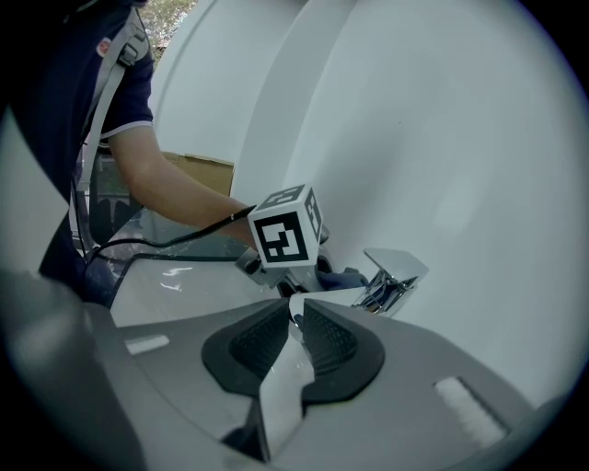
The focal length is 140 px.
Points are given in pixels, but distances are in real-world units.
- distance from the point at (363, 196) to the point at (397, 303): 20.4 centimetres
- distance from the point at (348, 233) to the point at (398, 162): 17.0 centimetres
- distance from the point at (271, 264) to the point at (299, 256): 3.5 centimetres
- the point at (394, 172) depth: 20.7 centimetres
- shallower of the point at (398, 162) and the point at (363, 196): The point at (398, 162)
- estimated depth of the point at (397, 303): 13.4 centimetres
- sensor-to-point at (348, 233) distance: 29.0 centimetres
